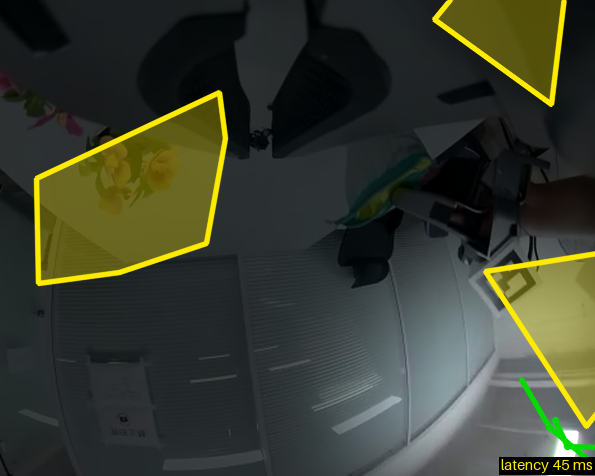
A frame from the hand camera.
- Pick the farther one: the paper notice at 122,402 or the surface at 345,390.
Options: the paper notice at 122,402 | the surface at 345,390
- the surface at 345,390
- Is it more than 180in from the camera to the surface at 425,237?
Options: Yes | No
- No
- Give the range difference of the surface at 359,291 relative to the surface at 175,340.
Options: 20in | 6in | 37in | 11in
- 20in
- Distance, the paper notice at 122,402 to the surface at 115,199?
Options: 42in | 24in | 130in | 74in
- 42in
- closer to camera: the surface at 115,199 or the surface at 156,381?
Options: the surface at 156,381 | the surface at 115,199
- the surface at 115,199
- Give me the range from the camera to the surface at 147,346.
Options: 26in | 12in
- 26in
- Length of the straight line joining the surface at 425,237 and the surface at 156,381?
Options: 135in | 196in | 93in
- 93in
